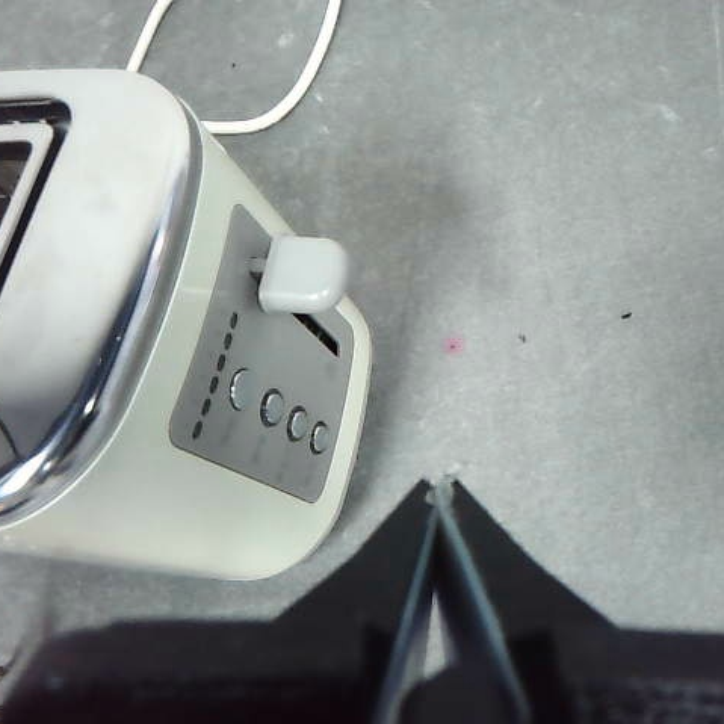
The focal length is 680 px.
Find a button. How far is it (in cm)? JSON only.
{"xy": [303, 274], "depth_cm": 23.4}
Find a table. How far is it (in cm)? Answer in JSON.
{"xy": [679, 225], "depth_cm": 35.4}
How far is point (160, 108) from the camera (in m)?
0.213
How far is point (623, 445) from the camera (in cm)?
32.2
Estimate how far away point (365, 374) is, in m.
0.335
